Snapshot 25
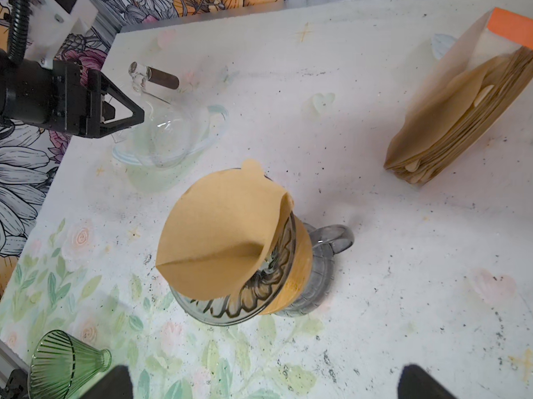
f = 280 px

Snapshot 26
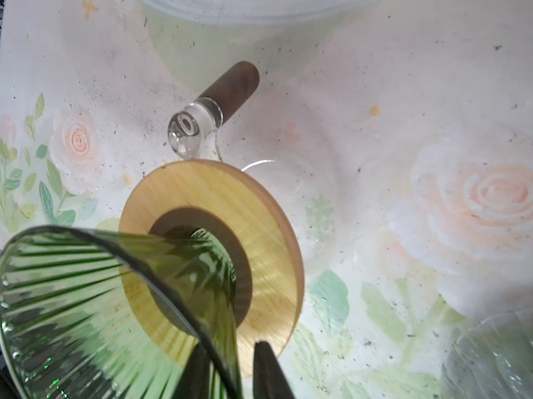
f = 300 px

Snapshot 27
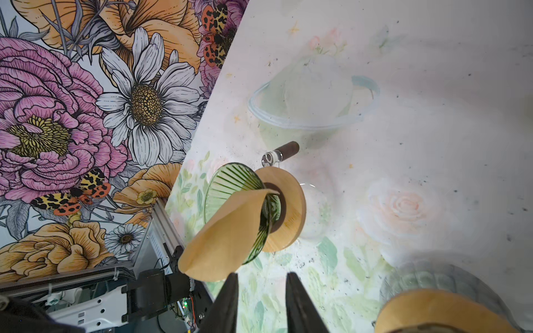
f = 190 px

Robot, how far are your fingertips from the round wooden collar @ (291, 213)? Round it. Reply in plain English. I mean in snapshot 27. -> From the fingertips, the distance to the round wooden collar @ (291, 213) comes to 12 cm.
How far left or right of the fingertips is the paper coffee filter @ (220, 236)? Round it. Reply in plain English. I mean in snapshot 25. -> Seen from the wrist camera, the paper coffee filter @ (220, 236) is offset from the fingertips by 4 cm to the left.
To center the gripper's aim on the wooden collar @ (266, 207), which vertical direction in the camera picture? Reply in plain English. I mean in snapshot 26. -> In the camera picture, the jaws need to travel toward the wooden collar @ (266, 207) by going up.
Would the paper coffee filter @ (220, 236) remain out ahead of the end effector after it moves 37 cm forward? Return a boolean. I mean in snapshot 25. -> False
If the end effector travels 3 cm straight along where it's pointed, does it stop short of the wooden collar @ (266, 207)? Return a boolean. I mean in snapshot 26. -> True
